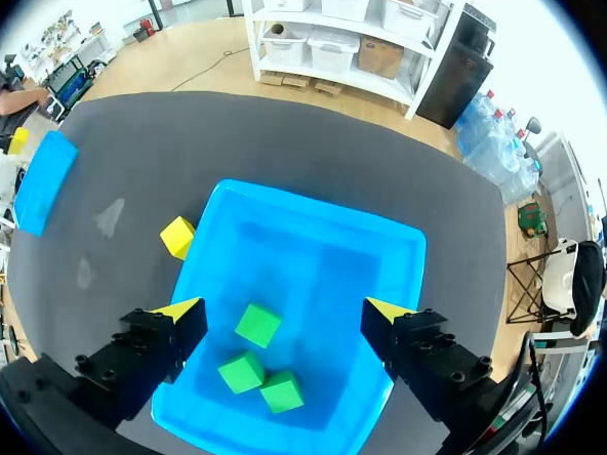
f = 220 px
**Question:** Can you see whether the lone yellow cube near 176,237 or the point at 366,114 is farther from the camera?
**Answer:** the point at 366,114

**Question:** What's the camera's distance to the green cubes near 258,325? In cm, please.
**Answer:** about 15.9 cm

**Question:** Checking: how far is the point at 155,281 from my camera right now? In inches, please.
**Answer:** about 7.9 in

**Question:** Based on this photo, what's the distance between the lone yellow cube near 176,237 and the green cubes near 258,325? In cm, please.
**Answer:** about 11.6 cm

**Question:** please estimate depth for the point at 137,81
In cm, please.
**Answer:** about 138.6 cm

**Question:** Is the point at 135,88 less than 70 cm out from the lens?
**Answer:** no

